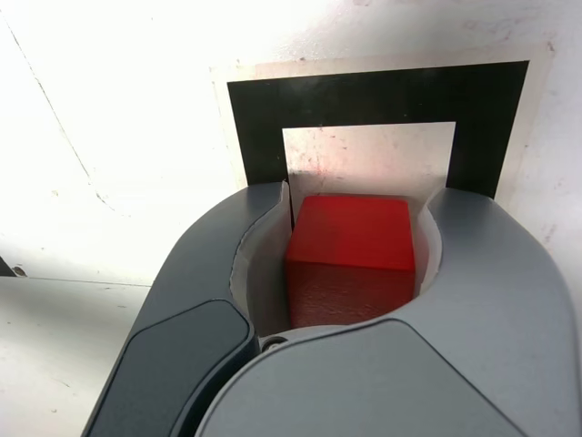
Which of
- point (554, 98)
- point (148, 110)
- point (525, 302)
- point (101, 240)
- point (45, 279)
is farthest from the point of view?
point (45, 279)

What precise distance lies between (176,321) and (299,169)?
0.086m

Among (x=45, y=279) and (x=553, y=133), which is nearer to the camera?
(x=553, y=133)

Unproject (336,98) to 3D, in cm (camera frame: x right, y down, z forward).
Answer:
(1.7, -4.2, 12.4)

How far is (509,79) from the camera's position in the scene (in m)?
0.110

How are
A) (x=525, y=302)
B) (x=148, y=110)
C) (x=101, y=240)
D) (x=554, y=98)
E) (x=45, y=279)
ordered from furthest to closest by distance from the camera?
(x=45, y=279) → (x=101, y=240) → (x=148, y=110) → (x=554, y=98) → (x=525, y=302)

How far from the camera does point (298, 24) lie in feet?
0.367

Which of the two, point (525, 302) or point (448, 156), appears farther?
point (448, 156)

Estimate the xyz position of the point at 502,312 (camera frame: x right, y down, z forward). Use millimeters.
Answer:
(38, 17, 63)

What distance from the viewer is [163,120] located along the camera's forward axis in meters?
0.141

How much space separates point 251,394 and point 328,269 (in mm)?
60

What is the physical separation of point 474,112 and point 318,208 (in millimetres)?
62

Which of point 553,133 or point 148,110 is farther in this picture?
point 148,110

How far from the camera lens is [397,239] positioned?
116 mm

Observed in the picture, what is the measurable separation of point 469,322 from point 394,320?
13mm

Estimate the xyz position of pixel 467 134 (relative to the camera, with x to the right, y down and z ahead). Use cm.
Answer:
(6.2, -2.9, 12.2)

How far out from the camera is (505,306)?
64 mm

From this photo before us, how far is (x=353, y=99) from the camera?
0.403 feet

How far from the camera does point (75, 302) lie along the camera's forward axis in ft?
0.759

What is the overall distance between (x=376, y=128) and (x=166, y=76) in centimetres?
7.9

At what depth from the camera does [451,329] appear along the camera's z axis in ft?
0.199

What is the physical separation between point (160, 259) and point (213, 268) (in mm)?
119

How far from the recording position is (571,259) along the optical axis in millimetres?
144
